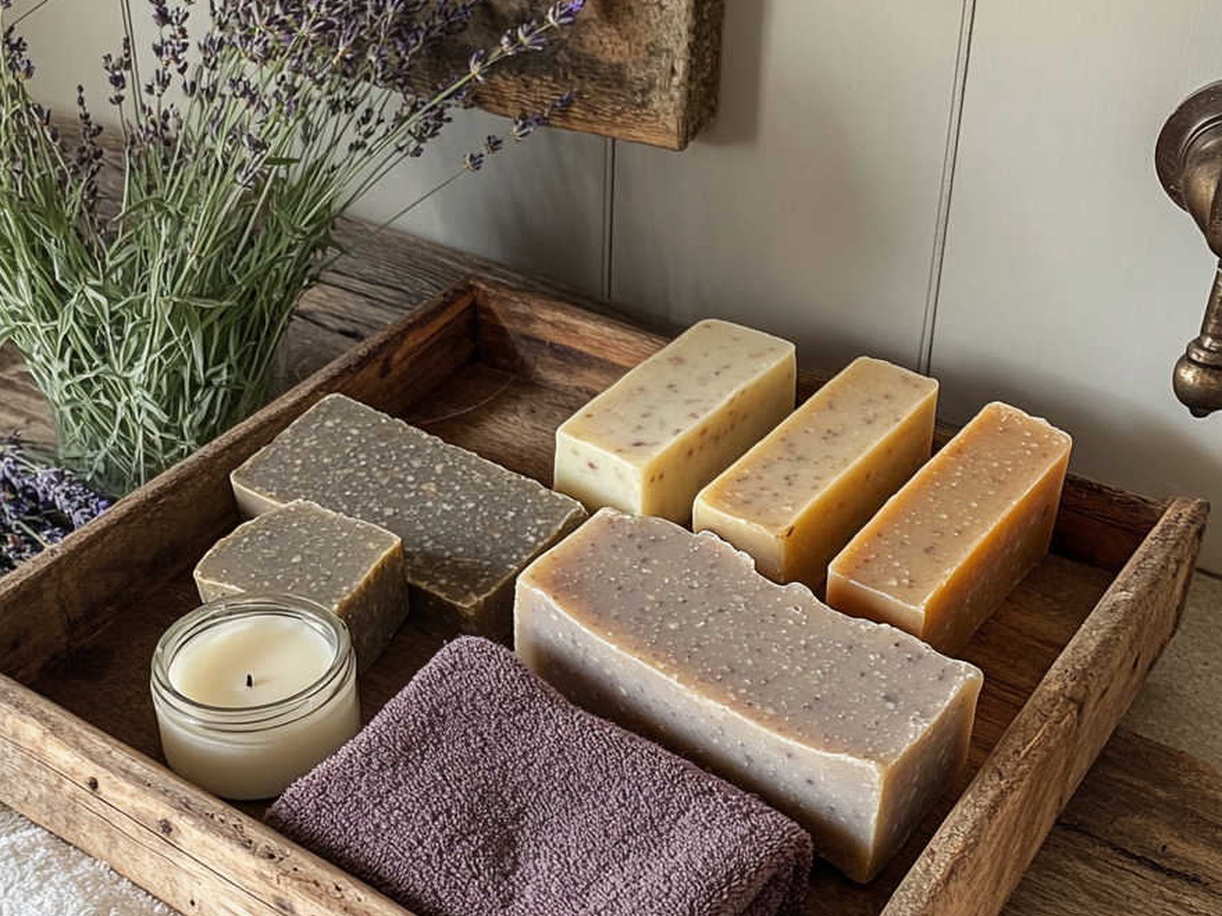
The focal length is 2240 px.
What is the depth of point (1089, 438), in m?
0.91
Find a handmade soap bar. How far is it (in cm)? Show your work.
Pixel: (751, 677)
Edges: (533, 566), (947, 780)
Size in pixels = √((947 - 533)² + (780 - 566)²) = 466 px
Physical size ≈ 15.6 cm
Depth = focal length × physical size / size in pixels = 2240 × 15.6 / 466 = 75.0 cm
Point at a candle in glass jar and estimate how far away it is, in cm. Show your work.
Pixel: (255, 692)
Edges: (164, 752), (346, 630)
Size in pixels = √((346 - 164)² + (752 - 630)²) = 219 px
Physical size ≈ 7.6 cm
Depth = focal length × physical size / size in pixels = 2240 × 7.6 / 219 = 77.7 cm
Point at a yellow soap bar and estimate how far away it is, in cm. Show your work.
Pixel: (958, 531)
Edges: (872, 619), (1057, 428)
Size in pixels = √((1057 - 872)² + (619 - 428)²) = 266 px
Physical size ≈ 9.7 cm
Depth = focal length × physical size / size in pixels = 2240 × 9.7 / 266 = 81.7 cm
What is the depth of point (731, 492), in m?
0.83
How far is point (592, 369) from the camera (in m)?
0.97
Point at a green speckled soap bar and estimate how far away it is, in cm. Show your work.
Pixel: (414, 505)
Edges: (273, 439), (528, 562)
Size in pixels = √((528 - 273)² + (562 - 439)²) = 283 px
Physical size ≈ 10.8 cm
Depth = focal length × physical size / size in pixels = 2240 × 10.8 / 283 = 85.5 cm
